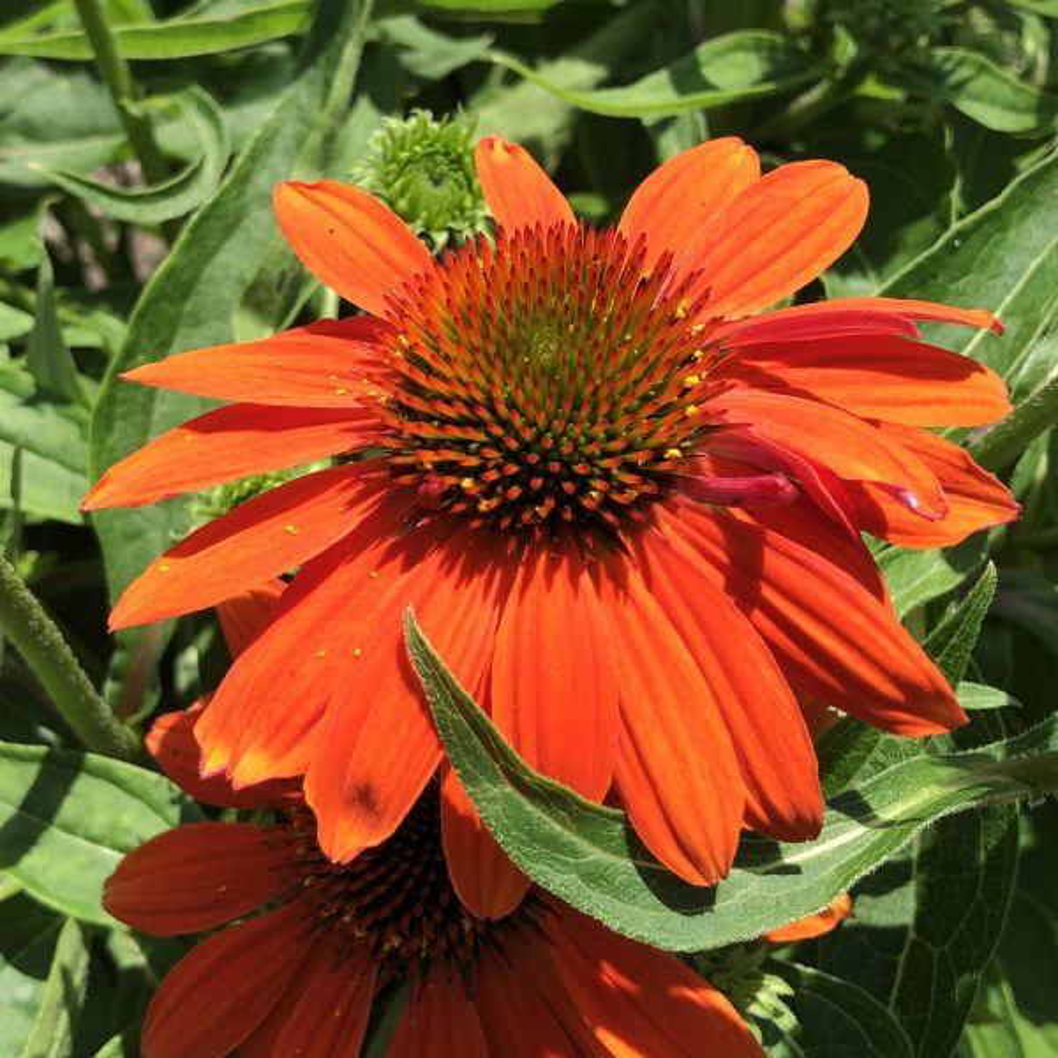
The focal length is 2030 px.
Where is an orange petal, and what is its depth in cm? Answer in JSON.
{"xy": [670, 736], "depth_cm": 19.6}
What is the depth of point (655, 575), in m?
0.205
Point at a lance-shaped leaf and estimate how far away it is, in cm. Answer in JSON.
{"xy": [697, 76], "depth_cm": 28.1}
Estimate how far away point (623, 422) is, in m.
0.210
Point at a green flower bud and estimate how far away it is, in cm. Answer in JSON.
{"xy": [427, 175], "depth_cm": 26.7}
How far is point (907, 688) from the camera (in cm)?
19.7
